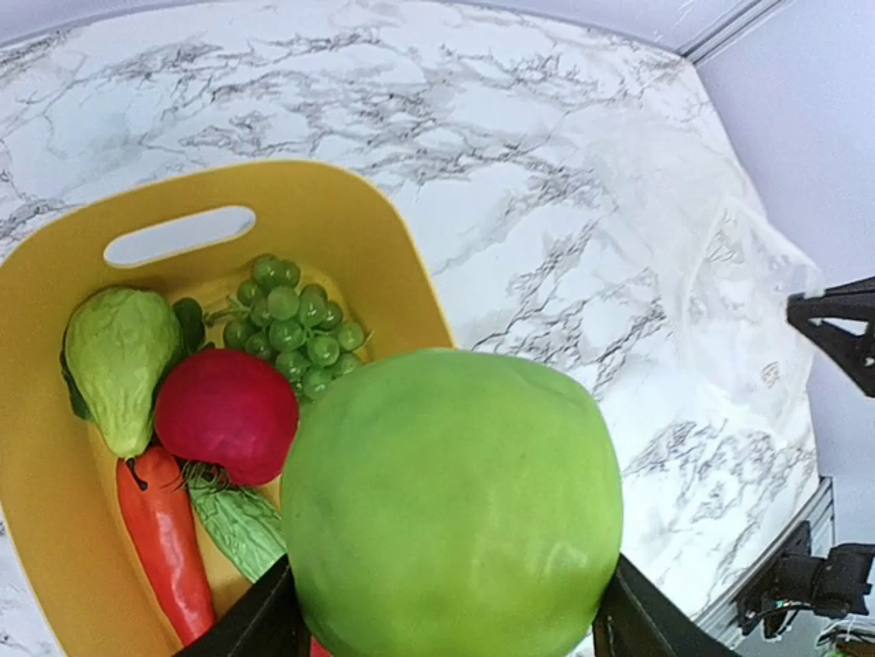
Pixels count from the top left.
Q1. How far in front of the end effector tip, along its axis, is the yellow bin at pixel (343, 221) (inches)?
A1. 6.8

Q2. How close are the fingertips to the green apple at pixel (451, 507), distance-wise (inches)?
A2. 1.4

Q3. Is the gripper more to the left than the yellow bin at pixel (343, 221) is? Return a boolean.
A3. false

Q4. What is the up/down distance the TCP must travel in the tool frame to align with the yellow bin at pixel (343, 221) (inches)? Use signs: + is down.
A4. -1.8

